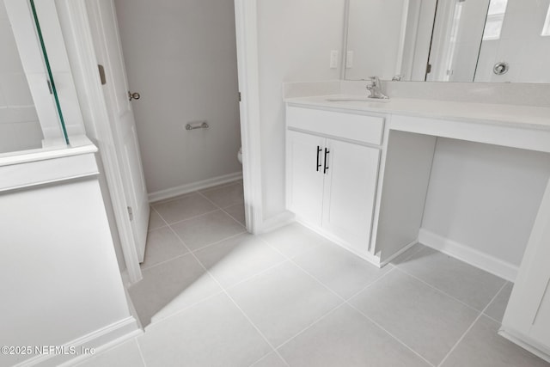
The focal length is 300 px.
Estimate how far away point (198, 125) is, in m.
2.768
